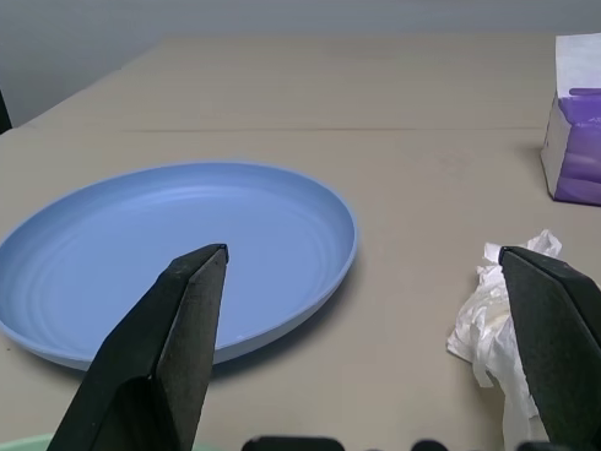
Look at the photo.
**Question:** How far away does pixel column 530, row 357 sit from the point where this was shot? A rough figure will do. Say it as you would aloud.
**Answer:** ten centimetres

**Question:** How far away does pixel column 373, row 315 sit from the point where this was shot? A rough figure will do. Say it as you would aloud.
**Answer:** twenty-three centimetres

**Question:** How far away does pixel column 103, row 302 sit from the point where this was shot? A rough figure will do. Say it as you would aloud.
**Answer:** twenty-four centimetres

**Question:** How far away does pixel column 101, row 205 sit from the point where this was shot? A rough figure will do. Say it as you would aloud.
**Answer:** thirty-one centimetres

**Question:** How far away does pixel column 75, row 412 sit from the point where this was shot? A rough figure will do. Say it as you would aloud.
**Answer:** seven centimetres

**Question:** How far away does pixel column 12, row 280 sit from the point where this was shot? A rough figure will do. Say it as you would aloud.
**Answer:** twenty-four centimetres

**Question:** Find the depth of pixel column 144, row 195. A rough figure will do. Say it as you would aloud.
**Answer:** thirty-three centimetres

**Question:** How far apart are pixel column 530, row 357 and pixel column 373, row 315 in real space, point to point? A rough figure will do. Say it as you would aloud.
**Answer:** fourteen centimetres

